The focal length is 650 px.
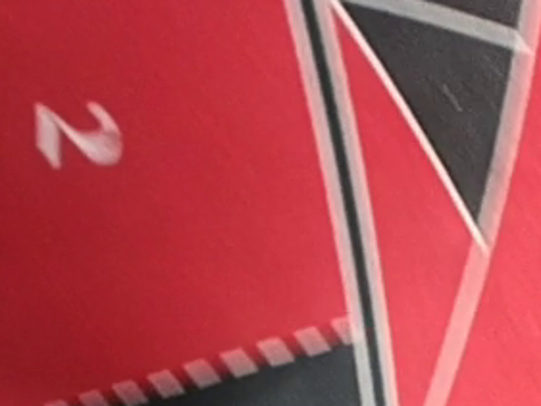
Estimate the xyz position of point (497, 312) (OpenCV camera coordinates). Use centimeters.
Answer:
(4.8, 2.1, 12.9)

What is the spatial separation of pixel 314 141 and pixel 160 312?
0.141 feet

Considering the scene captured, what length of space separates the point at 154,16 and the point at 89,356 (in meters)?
0.07

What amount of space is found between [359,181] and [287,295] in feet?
0.08

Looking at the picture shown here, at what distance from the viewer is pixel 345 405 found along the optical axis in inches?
5.06

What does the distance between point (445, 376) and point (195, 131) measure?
7.1cm

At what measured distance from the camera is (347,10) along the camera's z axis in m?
0.11

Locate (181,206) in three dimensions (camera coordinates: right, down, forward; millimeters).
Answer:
(-16, 1, 117)

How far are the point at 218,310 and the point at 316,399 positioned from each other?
28mm

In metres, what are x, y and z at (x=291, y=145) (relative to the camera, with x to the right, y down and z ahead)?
(0.004, -0.010, 0.117)

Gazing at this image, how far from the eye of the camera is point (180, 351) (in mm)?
122

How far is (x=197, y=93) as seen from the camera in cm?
11.3

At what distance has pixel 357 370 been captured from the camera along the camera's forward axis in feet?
0.42

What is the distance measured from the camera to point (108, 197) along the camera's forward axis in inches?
4.52

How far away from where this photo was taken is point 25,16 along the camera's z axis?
0.351 ft

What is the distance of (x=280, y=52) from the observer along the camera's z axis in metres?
0.11

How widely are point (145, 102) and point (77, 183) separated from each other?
0.02 meters

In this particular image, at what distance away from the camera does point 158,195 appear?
11.6 centimetres
